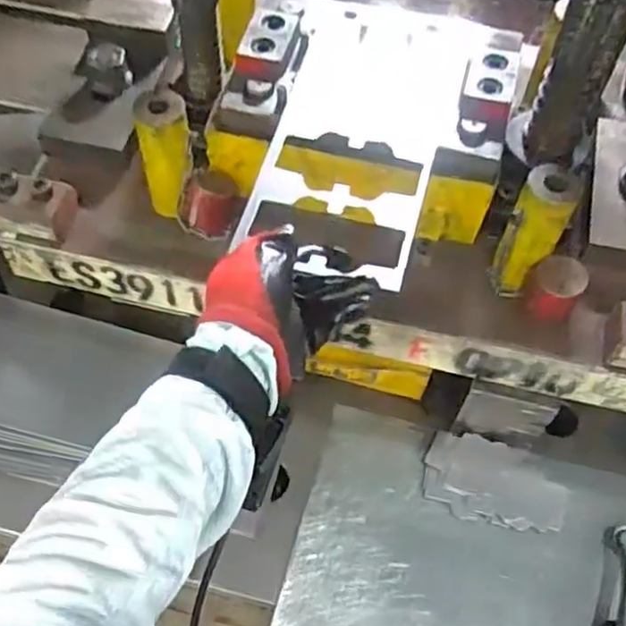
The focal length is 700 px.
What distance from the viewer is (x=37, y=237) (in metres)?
0.614

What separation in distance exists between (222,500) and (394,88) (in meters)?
0.384

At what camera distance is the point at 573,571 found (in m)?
0.587

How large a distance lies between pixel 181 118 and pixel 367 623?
1.426 ft

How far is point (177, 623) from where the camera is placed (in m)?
1.010

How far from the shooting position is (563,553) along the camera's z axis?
0.596 meters

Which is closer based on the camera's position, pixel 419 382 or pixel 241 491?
pixel 241 491

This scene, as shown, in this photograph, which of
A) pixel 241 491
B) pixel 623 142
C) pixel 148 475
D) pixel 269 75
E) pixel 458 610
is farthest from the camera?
pixel 623 142

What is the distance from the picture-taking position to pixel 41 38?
110.7 cm

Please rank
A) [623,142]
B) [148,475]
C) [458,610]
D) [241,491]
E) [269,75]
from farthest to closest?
[623,142] → [269,75] → [458,610] → [241,491] → [148,475]

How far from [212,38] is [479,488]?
1.469ft

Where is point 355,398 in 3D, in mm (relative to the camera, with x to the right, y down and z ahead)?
(41, 87, 681)

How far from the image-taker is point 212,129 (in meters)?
0.614

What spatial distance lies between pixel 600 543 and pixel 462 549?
0.124 metres

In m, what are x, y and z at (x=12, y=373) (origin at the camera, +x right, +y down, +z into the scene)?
(-0.265, 0.055, 0.603)

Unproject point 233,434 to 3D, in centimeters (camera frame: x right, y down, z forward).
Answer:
(-4.3, 6.7, 37.4)

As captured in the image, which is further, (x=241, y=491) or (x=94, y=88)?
(x=94, y=88)

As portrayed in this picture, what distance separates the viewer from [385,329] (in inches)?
22.91

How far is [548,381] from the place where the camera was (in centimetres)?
58.6

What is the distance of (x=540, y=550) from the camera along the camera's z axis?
0.594 metres

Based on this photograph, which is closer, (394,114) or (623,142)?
(394,114)

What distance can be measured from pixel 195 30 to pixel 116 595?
19.05 inches

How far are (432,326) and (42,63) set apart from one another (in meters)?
0.799
